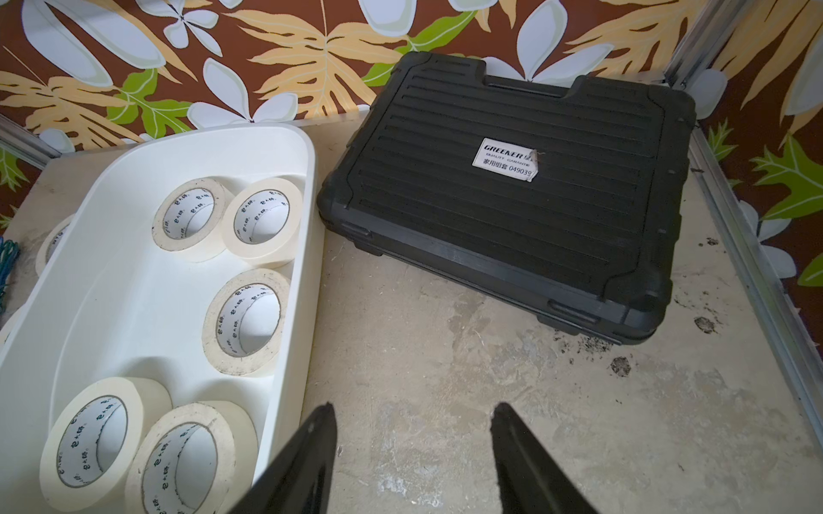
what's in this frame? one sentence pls A white tub holding rolls of tape sits next to a black plastic case on a worn beige surface, with leaf-and-flower patterned panels behind and dark gripper fingers at the bottom edge.
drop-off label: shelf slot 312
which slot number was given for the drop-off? The drop-off is shelf slot 312.
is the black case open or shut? Shut
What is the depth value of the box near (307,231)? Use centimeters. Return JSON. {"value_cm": 31}
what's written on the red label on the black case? The label is white, not red; it reads GREENER or similar, with 04903 legible.
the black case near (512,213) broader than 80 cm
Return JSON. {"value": false}
